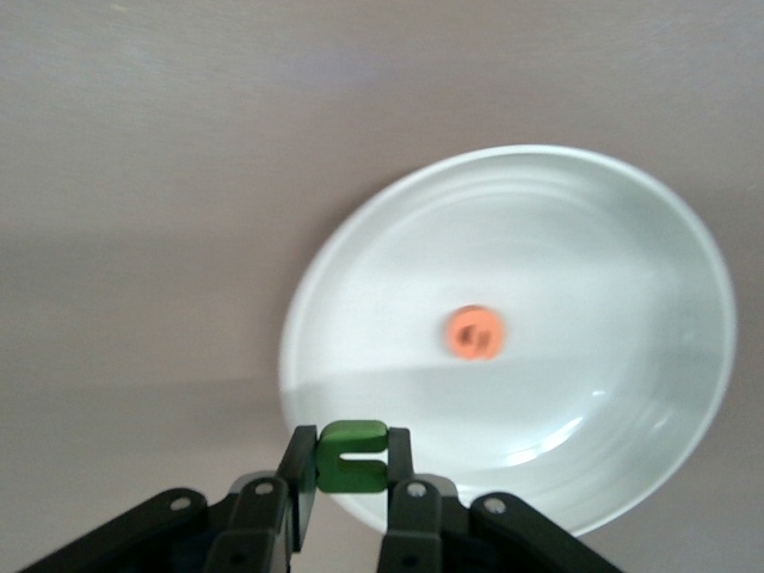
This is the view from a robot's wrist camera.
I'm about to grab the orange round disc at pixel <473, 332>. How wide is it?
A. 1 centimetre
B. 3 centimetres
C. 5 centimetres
B.

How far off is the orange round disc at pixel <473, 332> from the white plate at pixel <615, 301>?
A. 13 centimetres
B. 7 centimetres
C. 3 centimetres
B.

